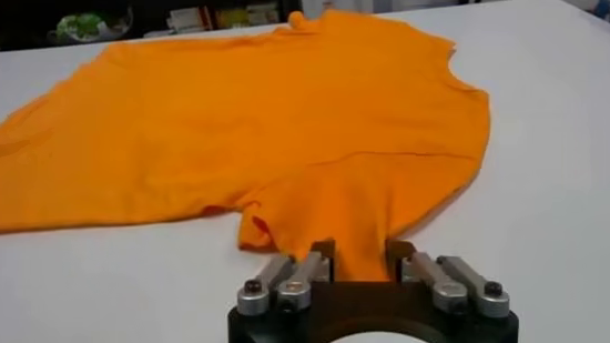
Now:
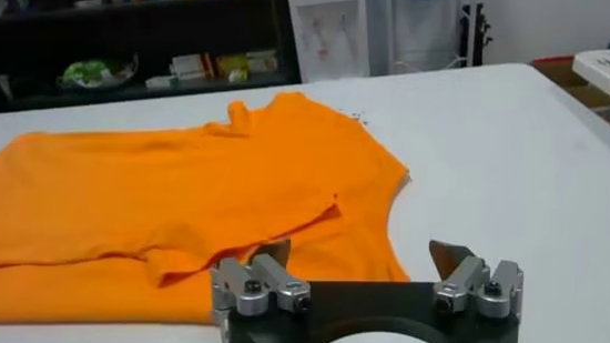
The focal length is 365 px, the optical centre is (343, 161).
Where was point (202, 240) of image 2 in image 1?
[319, 124]
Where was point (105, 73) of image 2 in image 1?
[102, 26]
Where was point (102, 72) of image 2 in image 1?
[98, 25]
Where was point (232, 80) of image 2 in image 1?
hidden
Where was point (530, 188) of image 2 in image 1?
[583, 82]
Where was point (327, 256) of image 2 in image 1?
[433, 129]
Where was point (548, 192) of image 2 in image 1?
[599, 84]
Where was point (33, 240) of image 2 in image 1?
[161, 132]
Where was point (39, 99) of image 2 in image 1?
hidden
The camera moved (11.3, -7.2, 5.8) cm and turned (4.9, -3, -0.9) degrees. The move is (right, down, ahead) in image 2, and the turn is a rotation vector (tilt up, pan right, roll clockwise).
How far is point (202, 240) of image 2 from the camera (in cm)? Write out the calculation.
In image 1: (319, 124)
Lens distortion: small
With the camera's turn undone = (319, 124) rotated by (-4.9, 3, 0.9) degrees = (339, 155)
Disparity in x = 339 - 202 = 137 px
Pixels from centre = 339 - 343 = -4 px
Depth = (focal length * move right - pixels from centre * move ahead) / disparity = (365 * 11.3 - (-4) * 5.8) / 137 = (4124.5 - (-23.2)) / 137 = 4147.7 / 137 = 30.3 cm
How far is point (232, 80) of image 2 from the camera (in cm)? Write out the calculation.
In image 1: hidden, so can't triangulate
Depth by eye: about 168.4 cm
